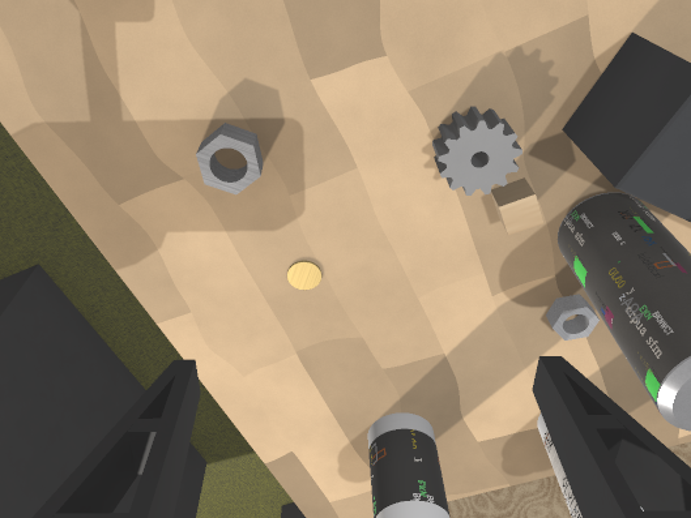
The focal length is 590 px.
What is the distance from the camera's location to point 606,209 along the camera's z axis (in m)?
0.334

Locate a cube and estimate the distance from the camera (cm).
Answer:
[517, 206], 33.1 cm

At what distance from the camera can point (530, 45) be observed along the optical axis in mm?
301

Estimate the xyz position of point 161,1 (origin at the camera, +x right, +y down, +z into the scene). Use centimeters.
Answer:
(-9.2, -12.9, 28.2)

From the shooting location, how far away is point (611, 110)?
11.46 inches

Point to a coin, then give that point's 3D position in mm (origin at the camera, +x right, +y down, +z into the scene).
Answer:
(303, 274), at (-27, 10, 376)

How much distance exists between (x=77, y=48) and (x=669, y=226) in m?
0.354

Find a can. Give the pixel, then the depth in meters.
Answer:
(672,317), 0.264 meters

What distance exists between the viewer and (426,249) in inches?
14.60

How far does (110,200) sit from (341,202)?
5.48 inches

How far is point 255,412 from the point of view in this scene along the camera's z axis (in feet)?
1.481

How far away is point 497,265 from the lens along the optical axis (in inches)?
14.92

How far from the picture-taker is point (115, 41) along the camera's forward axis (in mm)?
291

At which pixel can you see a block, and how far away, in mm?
[686, 144], 257 mm

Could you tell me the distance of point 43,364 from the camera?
4.187ft

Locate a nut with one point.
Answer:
(225, 174)

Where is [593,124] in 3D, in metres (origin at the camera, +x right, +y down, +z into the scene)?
(0.125, -0.068, 0.301)

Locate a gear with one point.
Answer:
[473,140]
